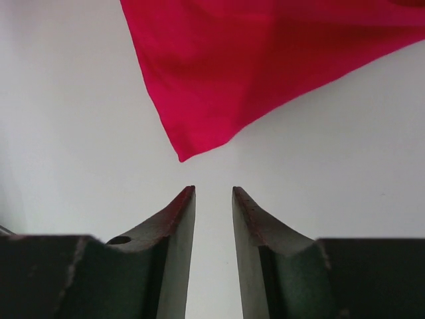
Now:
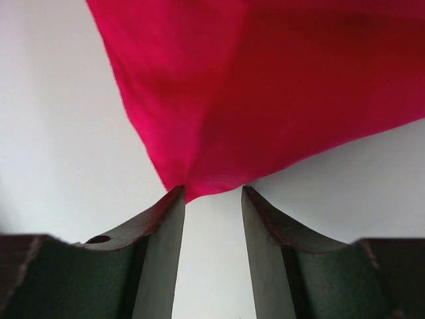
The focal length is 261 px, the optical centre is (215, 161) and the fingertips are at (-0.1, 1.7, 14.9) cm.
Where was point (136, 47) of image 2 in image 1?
[155, 42]
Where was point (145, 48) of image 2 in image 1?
[161, 42]
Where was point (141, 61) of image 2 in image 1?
[158, 52]
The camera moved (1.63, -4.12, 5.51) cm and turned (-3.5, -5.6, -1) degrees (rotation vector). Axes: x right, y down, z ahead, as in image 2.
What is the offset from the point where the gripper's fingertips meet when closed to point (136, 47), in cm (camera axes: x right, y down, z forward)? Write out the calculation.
Same point in image 1: (155, 42)
Lens distortion: small
With the camera's turn undone = (155, 42) rotated by (3.5, 5.6, 1) degrees = (182, 24)
Shift in x = 182 - 136 = 46 px
Pixels from centre = 182 - 215 = -33 px
Depth = (focal length * move right - pixels from centre * move ahead) / shift = (261 * 1.63 - (-33) * 5.51) / 46 = (425.43 - (-181.83)) / 46 = 607.26 / 46 = 13.2 cm
Right of the camera = (x - centre x) * depth / focal length = (136 - 215) * 13.2 / 261 = -4.0 cm
Down from the camera = (y - centre y) * depth / focal length = (47 - 161) * 13.2 / 261 = -5.8 cm
Offset = (right, down, depth) - fingertips = (-4.0, -5.8, 13.2) - (-0.1, 1.7, 14.9) = (-3.9, -7.5, -1.7) cm
Is that point where the fingertips would close? no
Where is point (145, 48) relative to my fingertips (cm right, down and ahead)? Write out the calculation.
Same point in image 1: (161, 42)
Lens distortion: small
With the camera's turn undone = (161, 42) rotated by (3.5, 5.6, 1) degrees = (188, 23)
Shift in x = 188 - 145 = 43 px
Pixels from centre = 188 - 215 = -27 px
Depth = (focal length * move right - pixels from centre * move ahead) / shift = (261 * 1.63 - (-27) * 5.51) / 43 = (425.43 - (-148.77)) / 43 = 574.2 / 43 = 13.4 cm
Right of the camera = (x - centre x) * depth / focal length = (145 - 215) * 13.4 / 261 = -3.6 cm
Down from the camera = (y - centre y) * depth / focal length = (48 - 161) * 13.4 / 261 = -5.8 cm
Offset = (right, down, depth) - fingertips = (-3.6, -5.8, 13.4) - (-0.1, 1.7, 14.9) = (-3.5, -7.5, -1.5) cm
Is that point where the fingertips would close? no
